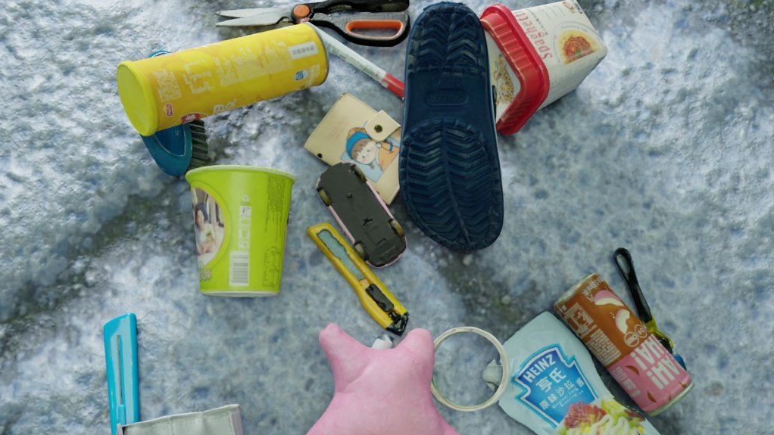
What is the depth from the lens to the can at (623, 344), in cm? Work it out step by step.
Opposite edges: (572, 286), (674, 403)
Physical size parallel to the image plane ≈ 15.7 cm
Size in the image = √((674 − 572)² + (403 − 286)²) = 155 px
Focal length ≈ 690 px
Depth = focal length × physical size ÷ size in the image = 690 × 15.7 ÷ 155 = 69.9 cm
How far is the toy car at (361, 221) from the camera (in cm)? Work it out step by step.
Opposite edges: (328, 167), (394, 262)
Physical size parallel to the image plane ≈ 12.3 cm
Size in the image = √((394 − 328)² + (262 − 167)²) = 116 px
Depth = focal length × physical size ÷ size in the image = 690 × 12.3 ÷ 116 = 73.2 cm
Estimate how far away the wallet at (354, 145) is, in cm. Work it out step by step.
Opposite edges: (312, 132), (399, 190)
Physical size parallel to the image plane ≈ 11.6 cm
Size in the image = √((399 − 312)² + (190 − 132)²) = 105 px
Depth = focal length × physical size ÷ size in the image = 690 × 11.6 ÷ 105 = 76.2 cm
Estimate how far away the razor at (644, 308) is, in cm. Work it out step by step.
Opposite edges: (623, 248), (684, 368)
Physical size parallel to the image plane ≈ 14.4 cm
Size in the image = √((684 − 623)² + (368 − 248)²) = 135 px
Depth = focal length × physical size ÷ size in the image = 690 × 14.4 ÷ 135 = 73.6 cm
